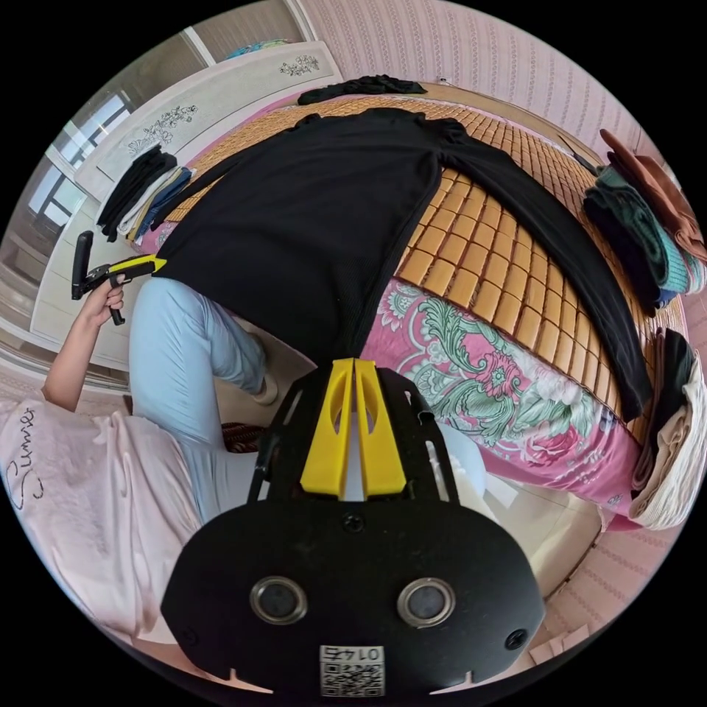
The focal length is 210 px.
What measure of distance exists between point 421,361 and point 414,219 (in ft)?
0.542

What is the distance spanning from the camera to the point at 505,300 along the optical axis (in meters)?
0.171

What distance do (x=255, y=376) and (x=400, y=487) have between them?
0.733 m

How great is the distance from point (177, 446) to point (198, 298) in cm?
31.9

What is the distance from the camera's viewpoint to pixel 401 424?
0.251ft

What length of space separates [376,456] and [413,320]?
150mm

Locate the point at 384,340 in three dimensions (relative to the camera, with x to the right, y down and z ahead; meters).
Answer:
(0.028, -0.020, 0.197)

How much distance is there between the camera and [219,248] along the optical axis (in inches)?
9.96

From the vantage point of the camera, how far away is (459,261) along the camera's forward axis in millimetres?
188

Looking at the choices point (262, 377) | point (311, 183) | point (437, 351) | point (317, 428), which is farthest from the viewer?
point (262, 377)

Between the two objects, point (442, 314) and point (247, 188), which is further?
point (247, 188)

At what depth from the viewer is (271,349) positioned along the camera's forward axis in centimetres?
78.6

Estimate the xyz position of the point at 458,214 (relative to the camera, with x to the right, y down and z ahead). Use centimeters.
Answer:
(13.0, -18.4, 20.3)

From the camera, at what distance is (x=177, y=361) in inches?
12.87

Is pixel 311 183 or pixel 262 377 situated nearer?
pixel 311 183

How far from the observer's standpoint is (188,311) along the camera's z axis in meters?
0.352

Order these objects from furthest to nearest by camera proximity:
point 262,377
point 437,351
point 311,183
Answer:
point 262,377, point 311,183, point 437,351

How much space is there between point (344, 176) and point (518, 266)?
10.63 inches

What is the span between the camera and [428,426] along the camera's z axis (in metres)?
0.076

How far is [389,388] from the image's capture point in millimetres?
94

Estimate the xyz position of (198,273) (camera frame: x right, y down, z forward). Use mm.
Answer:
(-259, -144, 265)

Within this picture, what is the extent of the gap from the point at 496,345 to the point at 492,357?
0.013m

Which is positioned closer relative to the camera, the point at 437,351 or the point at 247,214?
the point at 437,351
